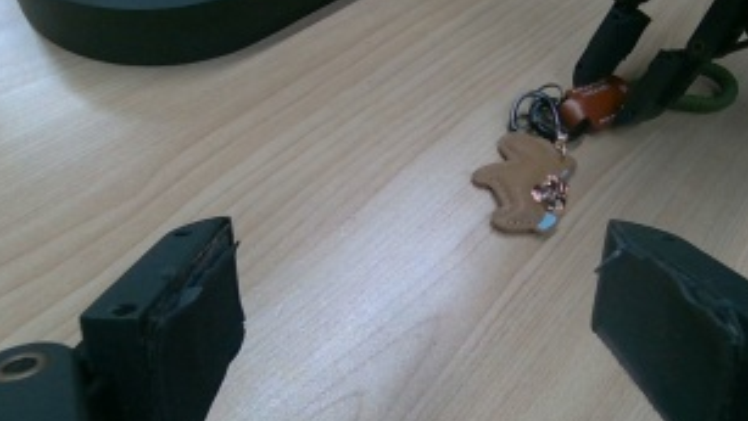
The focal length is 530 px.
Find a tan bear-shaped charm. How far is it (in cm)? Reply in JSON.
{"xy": [527, 181], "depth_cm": 23.2}
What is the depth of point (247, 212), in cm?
21.1
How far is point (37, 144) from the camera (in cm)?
22.1
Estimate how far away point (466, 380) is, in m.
0.181
